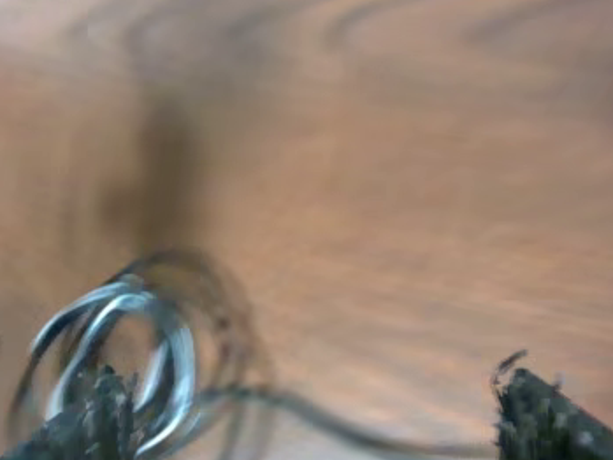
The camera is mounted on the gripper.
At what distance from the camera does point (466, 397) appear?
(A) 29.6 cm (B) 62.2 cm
(A)
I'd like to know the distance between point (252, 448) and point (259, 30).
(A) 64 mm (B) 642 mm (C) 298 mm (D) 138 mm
(C)
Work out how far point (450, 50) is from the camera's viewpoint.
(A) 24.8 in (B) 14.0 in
(B)
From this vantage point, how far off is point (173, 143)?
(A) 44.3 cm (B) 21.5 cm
(A)
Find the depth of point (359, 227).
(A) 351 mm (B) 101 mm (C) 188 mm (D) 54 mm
(A)
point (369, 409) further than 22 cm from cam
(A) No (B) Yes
(B)
